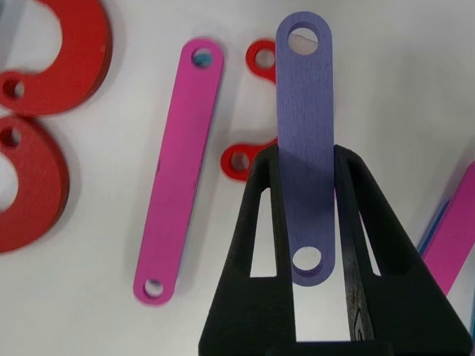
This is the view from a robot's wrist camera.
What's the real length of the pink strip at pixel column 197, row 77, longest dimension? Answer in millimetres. 131 millimetres
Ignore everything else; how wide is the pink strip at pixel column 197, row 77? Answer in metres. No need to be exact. 0.02 metres
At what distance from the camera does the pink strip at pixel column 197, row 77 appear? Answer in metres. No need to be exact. 0.17 metres
